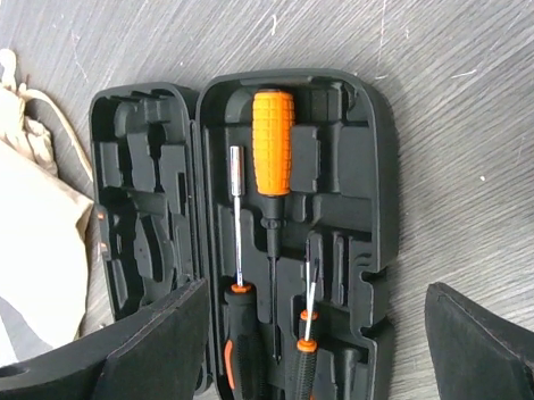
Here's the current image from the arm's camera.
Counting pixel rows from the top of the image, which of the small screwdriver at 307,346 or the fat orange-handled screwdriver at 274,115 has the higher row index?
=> the small screwdriver
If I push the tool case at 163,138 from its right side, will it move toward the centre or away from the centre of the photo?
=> away from the centre
